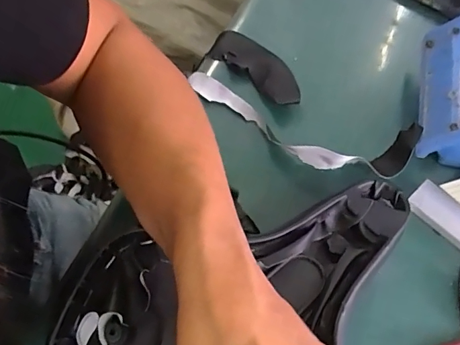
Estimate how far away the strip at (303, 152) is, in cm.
34.3
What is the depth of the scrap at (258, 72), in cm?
37.4
